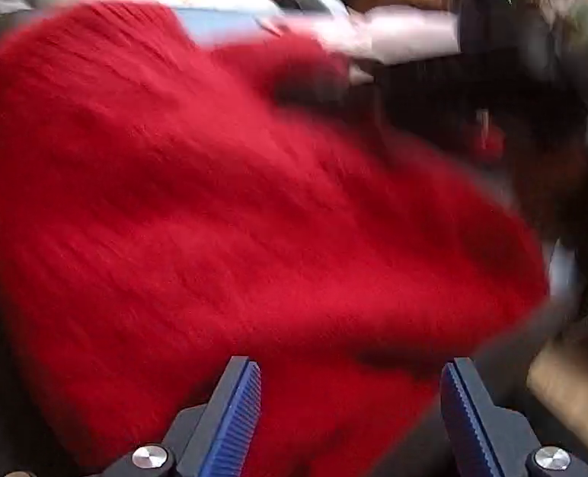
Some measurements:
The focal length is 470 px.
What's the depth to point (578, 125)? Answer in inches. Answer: 8 in.
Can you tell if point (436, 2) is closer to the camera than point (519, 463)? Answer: No.
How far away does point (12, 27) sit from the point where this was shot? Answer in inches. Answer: 16 in.
